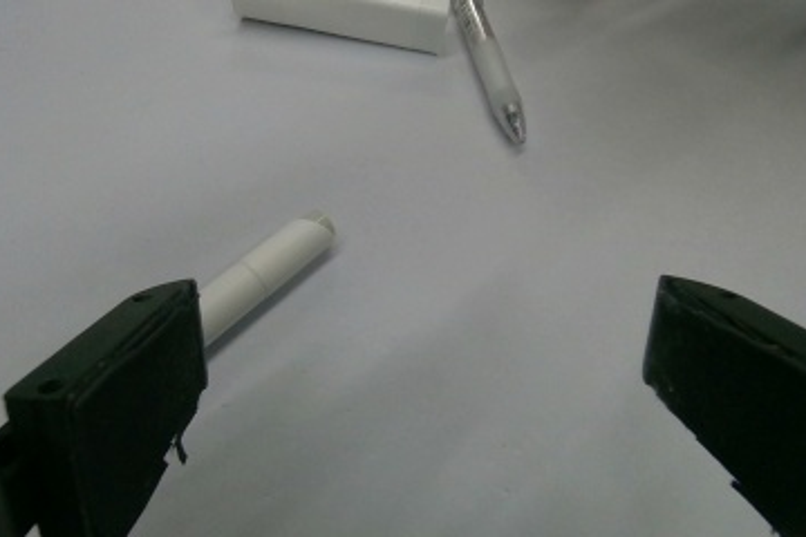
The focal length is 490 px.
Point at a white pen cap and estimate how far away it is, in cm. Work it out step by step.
Position in the image: (269, 269)
Endpoints: (246, 256), (274, 291)
Span in pixels = sqrt((274 - 246)^2 + (291 - 256)^2) = 45 px
Real span: about 1.2 cm
Depth = focal length * real span / span in pixels = 490 * 1.2 / 45 = 13.1 cm
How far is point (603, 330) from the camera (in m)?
0.143
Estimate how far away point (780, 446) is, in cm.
6.4
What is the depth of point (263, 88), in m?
0.188
